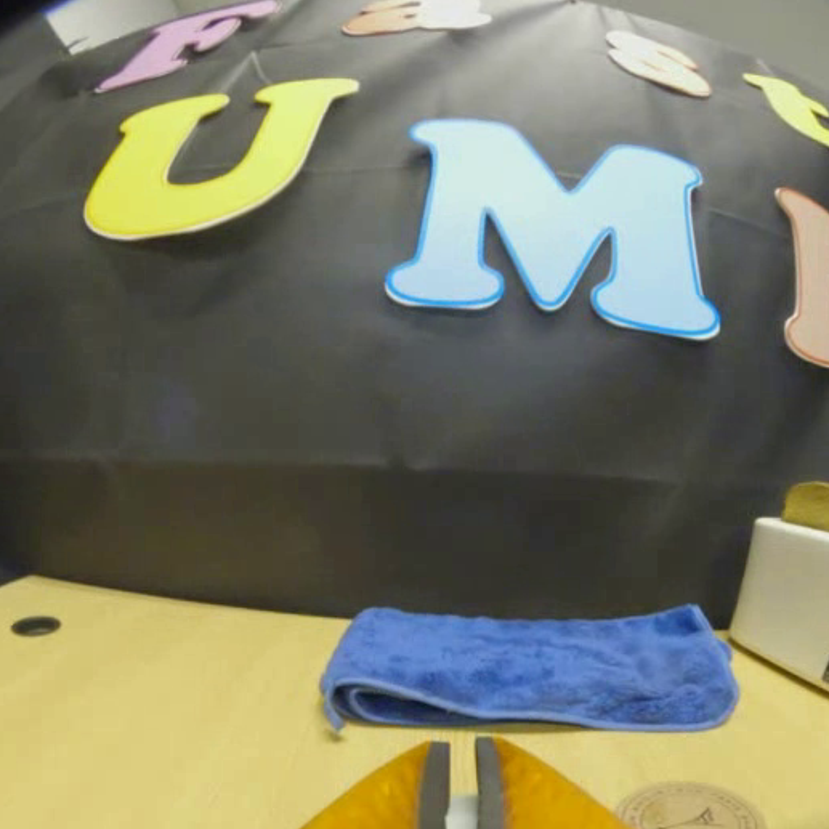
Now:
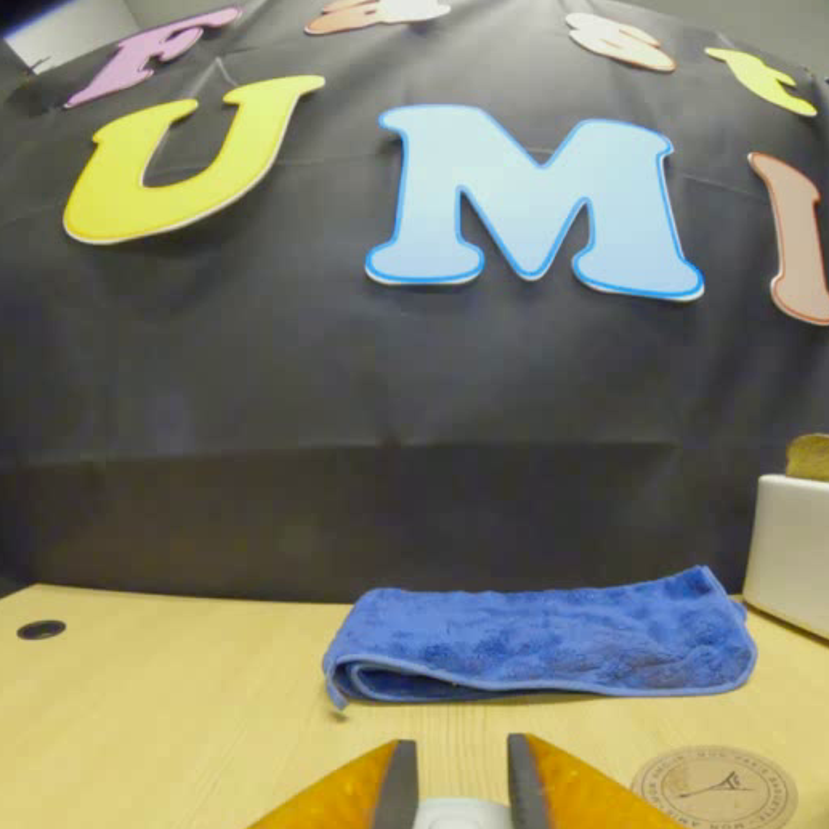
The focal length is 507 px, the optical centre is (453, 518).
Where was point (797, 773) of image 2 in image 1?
[767, 811]
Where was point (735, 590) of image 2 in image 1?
[722, 628]
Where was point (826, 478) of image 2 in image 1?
[821, 526]
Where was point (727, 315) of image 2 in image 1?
[739, 354]
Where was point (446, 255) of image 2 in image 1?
[467, 279]
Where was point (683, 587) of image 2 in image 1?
[673, 625]
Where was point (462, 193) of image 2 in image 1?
[487, 215]
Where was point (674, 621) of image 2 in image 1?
[662, 658]
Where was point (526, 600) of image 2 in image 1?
[520, 628]
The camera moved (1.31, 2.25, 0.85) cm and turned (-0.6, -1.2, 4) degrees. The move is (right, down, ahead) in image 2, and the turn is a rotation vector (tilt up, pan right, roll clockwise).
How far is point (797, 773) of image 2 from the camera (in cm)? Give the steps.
Match in image 1: (767, 811)
Lens distortion: too large to triangulate
Estimated depth ≈ 21.5 cm
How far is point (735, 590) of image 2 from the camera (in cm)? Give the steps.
Match in image 1: (722, 628)
Lens distortion: too large to triangulate
Estimated depth ≈ 59.2 cm
